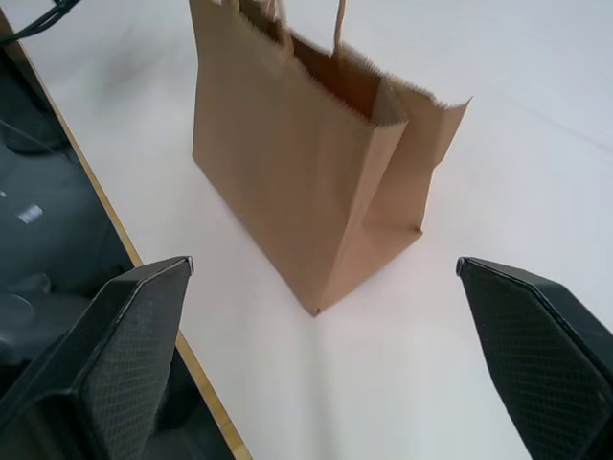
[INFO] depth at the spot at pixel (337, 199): 19 centimeters
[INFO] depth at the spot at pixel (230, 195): 30 centimeters
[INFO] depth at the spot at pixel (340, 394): 23 centimeters
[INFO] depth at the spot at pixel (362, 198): 18 centimeters
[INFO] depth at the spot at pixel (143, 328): 7 centimeters
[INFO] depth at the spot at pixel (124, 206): 32 centimeters
